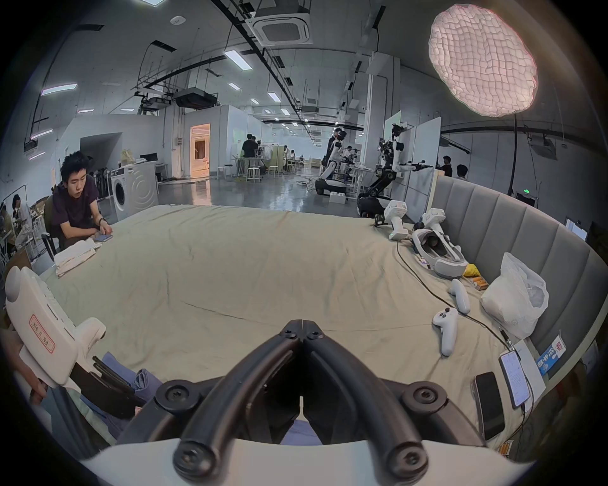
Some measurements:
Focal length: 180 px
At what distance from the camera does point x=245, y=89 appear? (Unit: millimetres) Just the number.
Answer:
4985
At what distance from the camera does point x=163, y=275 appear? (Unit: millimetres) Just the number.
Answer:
409
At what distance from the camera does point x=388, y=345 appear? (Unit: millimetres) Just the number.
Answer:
299
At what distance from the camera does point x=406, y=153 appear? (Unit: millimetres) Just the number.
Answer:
2985
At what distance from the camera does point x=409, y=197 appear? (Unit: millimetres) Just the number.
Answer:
2914
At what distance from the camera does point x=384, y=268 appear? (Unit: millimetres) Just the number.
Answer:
554
